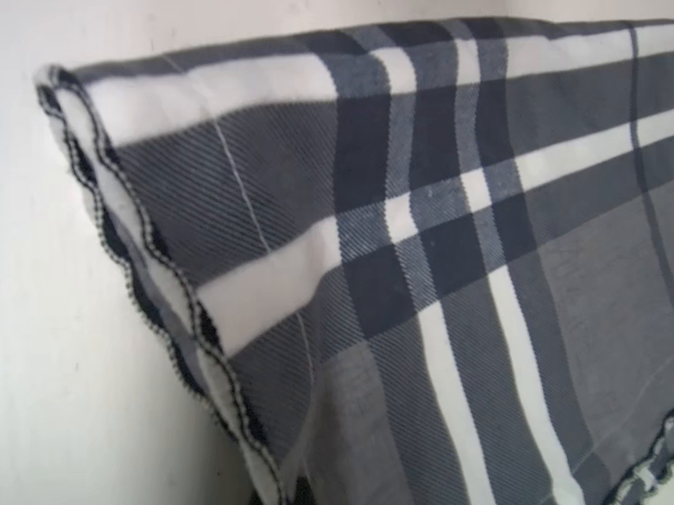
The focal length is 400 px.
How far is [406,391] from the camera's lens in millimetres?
130

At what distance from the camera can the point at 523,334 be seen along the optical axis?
16.7 centimetres

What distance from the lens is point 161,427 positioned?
0.290ft

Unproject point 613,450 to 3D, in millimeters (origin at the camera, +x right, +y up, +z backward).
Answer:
(124, -85, -202)

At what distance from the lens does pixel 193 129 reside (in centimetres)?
9.3

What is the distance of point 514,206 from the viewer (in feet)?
0.554

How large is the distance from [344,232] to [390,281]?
2.2 centimetres

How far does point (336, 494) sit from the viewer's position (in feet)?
0.365

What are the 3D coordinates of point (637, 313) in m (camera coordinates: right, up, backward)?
(0.147, -0.029, -0.225)

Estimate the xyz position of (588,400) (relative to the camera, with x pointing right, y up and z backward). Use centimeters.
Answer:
(10.7, -6.1, -19.2)

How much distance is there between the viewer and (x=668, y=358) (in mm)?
245

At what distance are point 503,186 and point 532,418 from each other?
0.085 metres

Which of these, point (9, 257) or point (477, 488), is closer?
point (9, 257)

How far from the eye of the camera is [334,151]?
11.8 cm

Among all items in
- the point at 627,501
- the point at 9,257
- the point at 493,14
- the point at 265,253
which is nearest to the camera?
the point at 9,257

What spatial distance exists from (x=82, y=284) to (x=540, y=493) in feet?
0.585

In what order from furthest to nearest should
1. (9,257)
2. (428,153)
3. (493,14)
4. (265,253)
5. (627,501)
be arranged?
(627,501) > (493,14) > (428,153) > (265,253) > (9,257)

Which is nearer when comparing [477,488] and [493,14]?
[477,488]

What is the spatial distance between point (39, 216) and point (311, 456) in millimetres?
88

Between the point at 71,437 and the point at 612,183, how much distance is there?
24.6cm

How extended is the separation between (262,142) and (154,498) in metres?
0.086

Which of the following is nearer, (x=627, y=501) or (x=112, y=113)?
(x=112, y=113)

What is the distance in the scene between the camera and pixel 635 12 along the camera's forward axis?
10.45 inches
